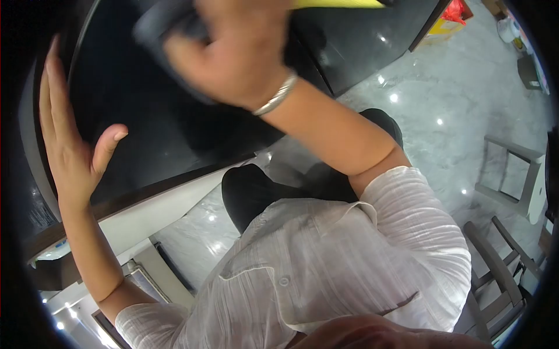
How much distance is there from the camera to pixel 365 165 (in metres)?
0.23

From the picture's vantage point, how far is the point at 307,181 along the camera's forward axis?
88.1 cm

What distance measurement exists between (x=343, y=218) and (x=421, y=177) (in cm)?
12.9

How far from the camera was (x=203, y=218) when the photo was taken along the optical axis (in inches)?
50.69

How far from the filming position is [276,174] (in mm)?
848

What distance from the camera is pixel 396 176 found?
0.20 meters

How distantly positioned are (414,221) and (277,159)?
28.19 inches

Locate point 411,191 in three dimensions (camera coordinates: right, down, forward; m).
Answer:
(0.163, 0.022, 0.177)

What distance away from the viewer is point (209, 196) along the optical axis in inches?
47.74

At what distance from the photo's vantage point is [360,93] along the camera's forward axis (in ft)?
2.21

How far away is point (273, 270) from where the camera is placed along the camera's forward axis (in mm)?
190

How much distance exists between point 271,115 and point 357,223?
156mm

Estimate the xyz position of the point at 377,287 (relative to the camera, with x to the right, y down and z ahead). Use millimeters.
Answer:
(94, 112, 130)

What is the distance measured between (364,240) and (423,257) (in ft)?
0.24

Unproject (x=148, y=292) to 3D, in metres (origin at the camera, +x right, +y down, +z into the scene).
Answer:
(-1.720, 1.531, 1.465)

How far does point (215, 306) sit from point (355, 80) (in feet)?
2.85

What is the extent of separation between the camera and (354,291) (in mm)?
144
